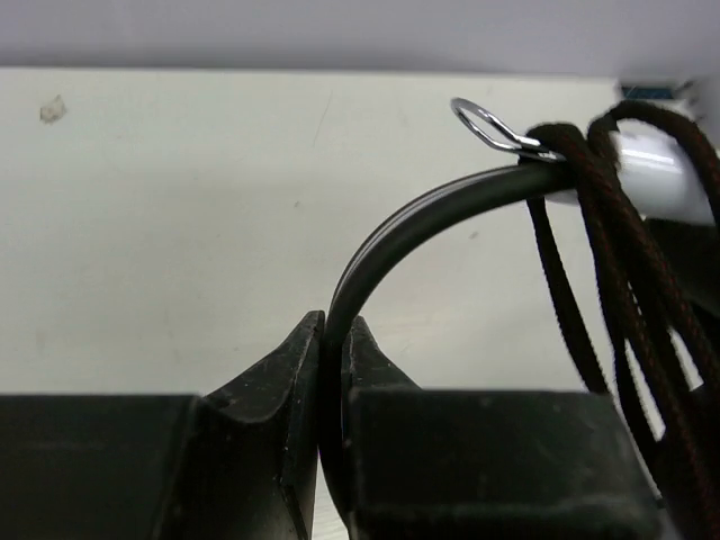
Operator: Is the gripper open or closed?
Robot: The gripper is nearly closed, with its jaws around a dark curved band.
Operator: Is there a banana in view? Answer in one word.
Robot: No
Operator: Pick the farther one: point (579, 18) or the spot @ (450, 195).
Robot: point (579, 18)
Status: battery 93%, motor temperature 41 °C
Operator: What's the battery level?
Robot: The battery level is 93%.
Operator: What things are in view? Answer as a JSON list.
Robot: ["black gripper jaws", "dark curved band", "metal wire loop", "dark cord", "white cylindrical object", "white surface"]
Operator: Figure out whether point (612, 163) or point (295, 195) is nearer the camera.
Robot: point (612, 163)
